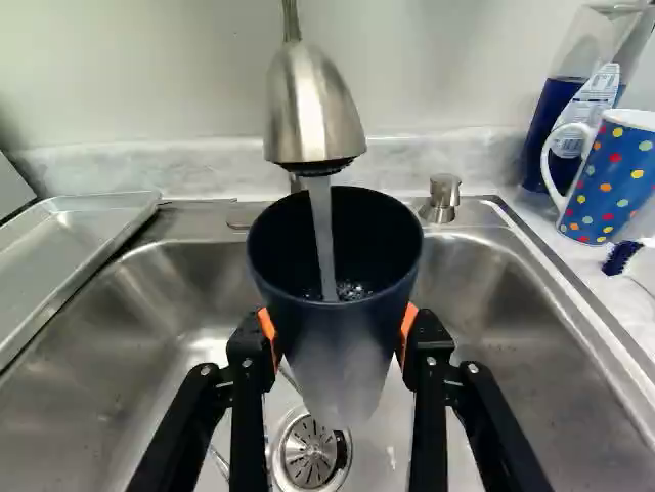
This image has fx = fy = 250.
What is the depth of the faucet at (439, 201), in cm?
33.2
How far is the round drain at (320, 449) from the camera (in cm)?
35.4
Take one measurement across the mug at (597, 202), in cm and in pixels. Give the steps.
Real span ~ 13.7 cm
Endpoints: (597, 130), (597, 244)
Span in pixels = 244 - 130 = 114 px
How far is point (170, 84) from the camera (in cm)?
36.1
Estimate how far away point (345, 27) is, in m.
0.319
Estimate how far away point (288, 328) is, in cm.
9.4
